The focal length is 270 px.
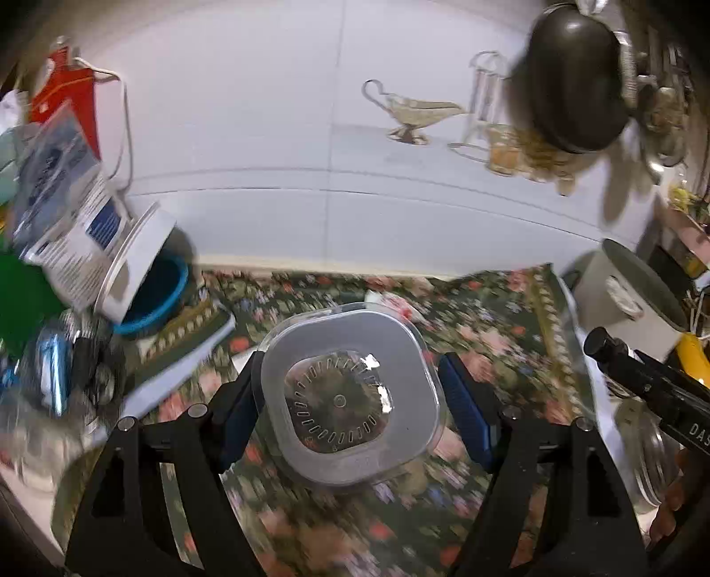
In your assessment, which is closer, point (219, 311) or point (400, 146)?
point (400, 146)

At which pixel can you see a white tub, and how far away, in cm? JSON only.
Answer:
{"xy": [133, 262], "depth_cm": 23.7}

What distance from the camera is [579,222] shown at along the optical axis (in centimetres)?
36.3

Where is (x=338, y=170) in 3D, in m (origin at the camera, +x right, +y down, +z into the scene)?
(-0.022, -0.150, 0.331)

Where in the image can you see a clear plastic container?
(352, 395)

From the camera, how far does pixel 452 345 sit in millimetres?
381

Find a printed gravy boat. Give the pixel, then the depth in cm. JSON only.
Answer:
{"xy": [412, 111], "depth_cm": 27.6}

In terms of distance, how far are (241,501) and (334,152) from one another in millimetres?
414

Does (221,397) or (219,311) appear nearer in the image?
(221,397)

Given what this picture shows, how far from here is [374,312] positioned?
0.375ft

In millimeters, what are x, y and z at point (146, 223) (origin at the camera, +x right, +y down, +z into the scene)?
(-257, -77, 255)

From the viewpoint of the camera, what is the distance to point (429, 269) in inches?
17.23

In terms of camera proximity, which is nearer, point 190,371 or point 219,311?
point 190,371

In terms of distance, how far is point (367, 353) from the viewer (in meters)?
0.13

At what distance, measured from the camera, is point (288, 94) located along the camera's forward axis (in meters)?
0.26

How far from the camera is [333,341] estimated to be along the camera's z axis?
0.12 meters

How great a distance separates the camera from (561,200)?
0.34 metres

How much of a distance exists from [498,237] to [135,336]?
575 mm

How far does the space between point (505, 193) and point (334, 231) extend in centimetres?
26.4

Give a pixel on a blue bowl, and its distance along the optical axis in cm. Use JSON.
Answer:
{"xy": [164, 292], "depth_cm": 35.5}

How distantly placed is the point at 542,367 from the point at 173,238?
0.65 m
